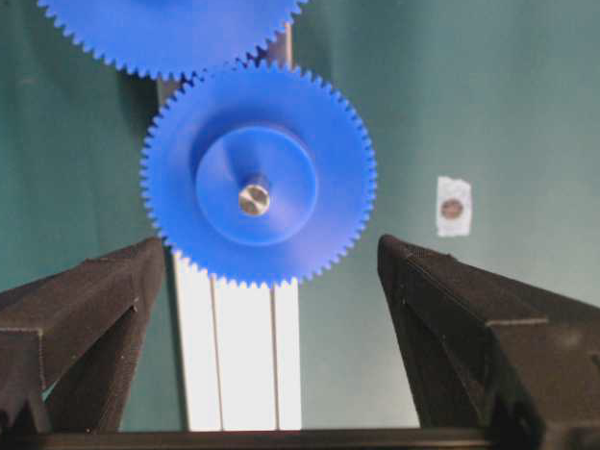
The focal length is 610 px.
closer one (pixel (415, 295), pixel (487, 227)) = Pixel (415, 295)
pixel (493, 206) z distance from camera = 0.326 m
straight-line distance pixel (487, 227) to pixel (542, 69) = 0.085 m
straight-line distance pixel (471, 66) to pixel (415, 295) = 0.206 m
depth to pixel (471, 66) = 0.302 m
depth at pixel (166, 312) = 0.345 m
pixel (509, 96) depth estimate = 0.307 m
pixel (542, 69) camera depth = 0.303 m
